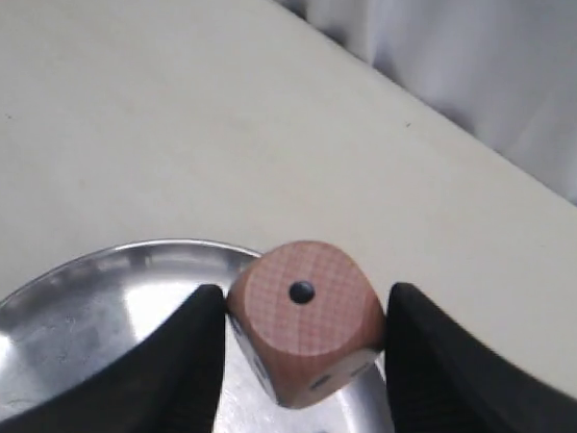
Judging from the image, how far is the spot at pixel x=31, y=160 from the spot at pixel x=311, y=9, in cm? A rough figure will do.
roughly 24 centimeters
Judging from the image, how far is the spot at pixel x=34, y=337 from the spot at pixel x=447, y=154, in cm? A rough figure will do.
roughly 28 centimeters
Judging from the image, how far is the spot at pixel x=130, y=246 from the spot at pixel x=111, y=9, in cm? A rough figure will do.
roughly 23 centimeters
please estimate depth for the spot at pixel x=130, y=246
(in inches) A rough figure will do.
It's 12 inches away.
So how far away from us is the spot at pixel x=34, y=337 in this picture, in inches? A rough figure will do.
Looks like 11 inches.
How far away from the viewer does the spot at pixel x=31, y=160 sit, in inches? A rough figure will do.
The spot at pixel x=31, y=160 sits about 14 inches away.
